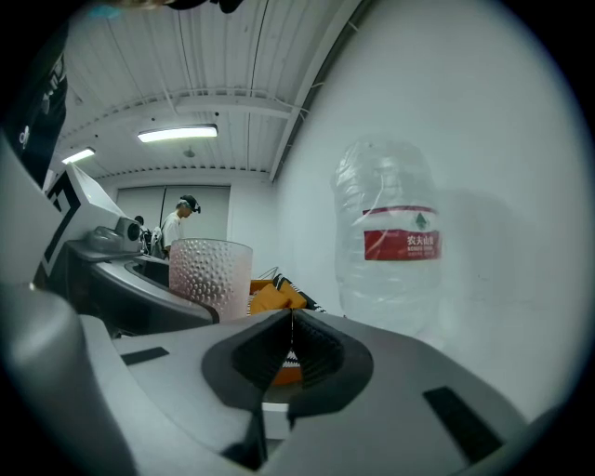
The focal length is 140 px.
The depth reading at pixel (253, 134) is 1868 millimeters.
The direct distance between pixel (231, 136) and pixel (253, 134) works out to 373 millimeters.
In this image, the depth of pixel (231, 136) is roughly 1848 millimeters.
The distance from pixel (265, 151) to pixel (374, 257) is 2728 millimeters.
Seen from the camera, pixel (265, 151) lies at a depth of 2303 millimeters.
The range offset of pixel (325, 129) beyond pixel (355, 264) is 705 millimeters.
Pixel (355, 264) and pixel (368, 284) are 50 millimeters apart.
